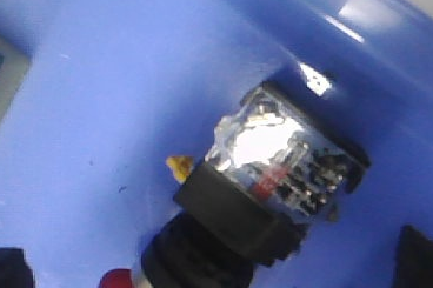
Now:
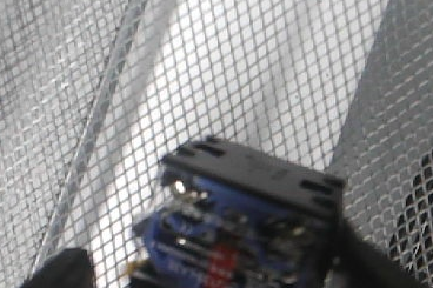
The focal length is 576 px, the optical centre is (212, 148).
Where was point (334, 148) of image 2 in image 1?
out of view
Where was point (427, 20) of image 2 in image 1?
out of view
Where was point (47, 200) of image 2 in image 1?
out of view
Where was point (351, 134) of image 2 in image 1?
out of view
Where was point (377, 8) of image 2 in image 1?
out of view
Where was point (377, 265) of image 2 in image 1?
on the gripper
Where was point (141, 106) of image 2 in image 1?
out of view
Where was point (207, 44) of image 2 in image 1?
out of view
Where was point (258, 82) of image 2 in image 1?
out of view
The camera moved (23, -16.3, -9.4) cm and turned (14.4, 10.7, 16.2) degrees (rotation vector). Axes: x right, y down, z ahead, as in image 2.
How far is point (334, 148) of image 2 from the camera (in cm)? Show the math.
Match in image 1: out of view, so can't triangulate
Depth by eye ≈ 24.2 cm
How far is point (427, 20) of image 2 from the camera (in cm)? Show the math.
Match in image 1: out of view, so can't triangulate
Depth by eye ≈ 24.1 cm
